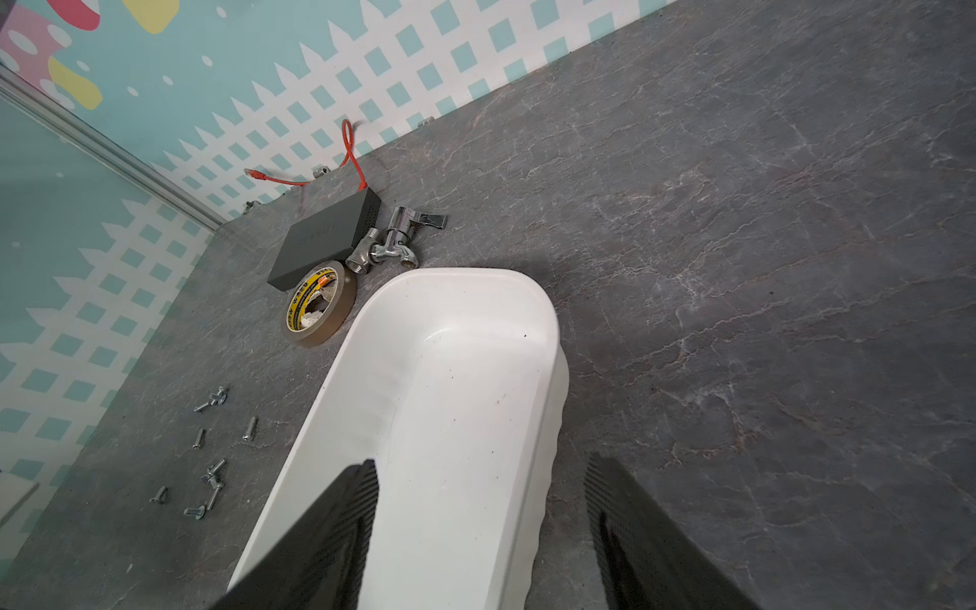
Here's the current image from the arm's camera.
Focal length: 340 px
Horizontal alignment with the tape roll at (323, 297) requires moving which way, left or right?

left

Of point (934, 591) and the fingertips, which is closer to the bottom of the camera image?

point (934, 591)

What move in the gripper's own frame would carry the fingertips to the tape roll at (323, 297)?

left: 7.4in / down: 3.7in / forward: 11.5in

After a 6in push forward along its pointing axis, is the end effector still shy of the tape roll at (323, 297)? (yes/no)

yes

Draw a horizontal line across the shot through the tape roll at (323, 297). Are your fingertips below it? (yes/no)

yes

